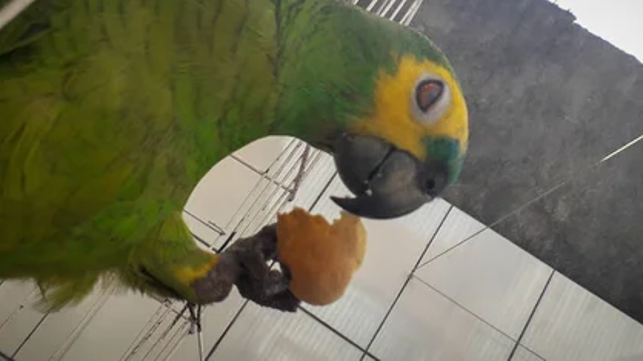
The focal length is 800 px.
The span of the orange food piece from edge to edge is 3cm.
